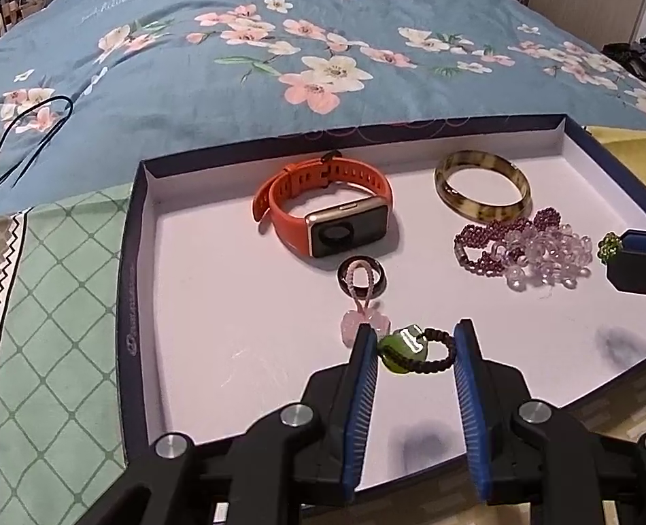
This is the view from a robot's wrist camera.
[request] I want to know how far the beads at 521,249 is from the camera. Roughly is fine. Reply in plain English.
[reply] About 20 cm.
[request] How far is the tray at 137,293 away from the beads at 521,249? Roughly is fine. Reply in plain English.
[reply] About 19 cm apart.
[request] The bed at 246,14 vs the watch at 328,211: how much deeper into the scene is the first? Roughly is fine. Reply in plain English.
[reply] By about 44 cm.
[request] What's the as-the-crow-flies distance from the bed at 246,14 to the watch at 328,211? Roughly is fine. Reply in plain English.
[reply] Estimated: 61 cm.
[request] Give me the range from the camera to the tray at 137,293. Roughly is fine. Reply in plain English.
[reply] 18 cm or so.
